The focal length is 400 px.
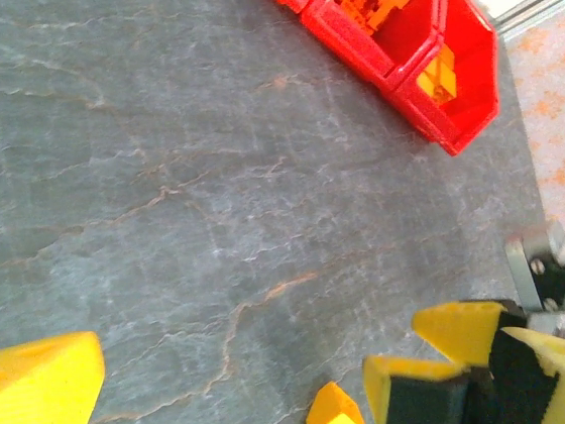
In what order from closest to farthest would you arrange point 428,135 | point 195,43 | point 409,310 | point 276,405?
1. point 276,405
2. point 195,43
3. point 409,310
4. point 428,135

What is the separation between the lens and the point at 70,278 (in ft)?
0.704

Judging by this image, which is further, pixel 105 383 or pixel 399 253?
pixel 399 253

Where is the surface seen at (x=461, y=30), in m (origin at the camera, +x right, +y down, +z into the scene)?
(0.229, -0.231, 0.494)

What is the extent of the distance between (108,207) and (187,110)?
91 millimetres

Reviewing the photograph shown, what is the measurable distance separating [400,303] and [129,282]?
0.820 feet

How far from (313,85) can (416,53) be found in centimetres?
10.7

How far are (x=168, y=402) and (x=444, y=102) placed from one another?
1.464 feet

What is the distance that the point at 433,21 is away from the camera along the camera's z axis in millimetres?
384

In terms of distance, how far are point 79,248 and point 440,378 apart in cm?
20.1

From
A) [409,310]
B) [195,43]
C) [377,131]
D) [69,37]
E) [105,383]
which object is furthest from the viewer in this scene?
[377,131]

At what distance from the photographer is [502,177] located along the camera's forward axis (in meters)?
0.590

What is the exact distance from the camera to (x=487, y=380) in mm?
185

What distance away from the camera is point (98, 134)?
241mm

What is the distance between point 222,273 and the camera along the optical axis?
10.64 inches

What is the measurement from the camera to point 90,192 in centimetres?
23.1

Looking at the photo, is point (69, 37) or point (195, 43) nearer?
point (69, 37)

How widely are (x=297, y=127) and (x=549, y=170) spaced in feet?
1.921

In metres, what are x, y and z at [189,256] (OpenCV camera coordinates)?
(-0.060, 0.029, 0.259)

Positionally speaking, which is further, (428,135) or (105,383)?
(428,135)

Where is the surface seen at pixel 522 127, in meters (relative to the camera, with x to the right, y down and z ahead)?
(0.431, -0.152, 0.698)

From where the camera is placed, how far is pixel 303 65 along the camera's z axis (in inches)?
14.61

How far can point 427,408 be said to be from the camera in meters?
0.191
